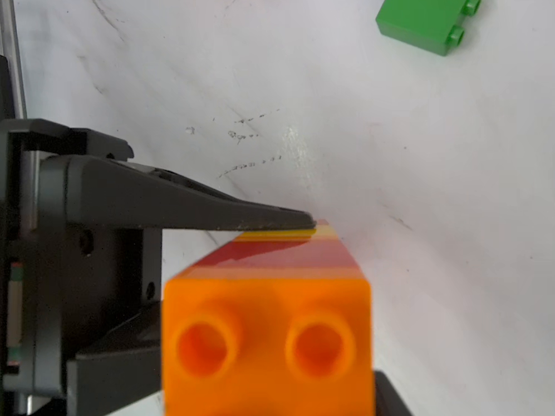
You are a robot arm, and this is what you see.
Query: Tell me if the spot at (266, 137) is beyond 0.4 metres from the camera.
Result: No.
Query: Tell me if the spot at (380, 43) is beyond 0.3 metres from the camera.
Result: No.
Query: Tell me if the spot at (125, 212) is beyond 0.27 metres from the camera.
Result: No.
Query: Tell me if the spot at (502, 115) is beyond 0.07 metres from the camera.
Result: Yes.
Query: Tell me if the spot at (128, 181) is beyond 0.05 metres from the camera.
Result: Yes.
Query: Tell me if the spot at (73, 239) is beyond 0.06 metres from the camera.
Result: Yes.
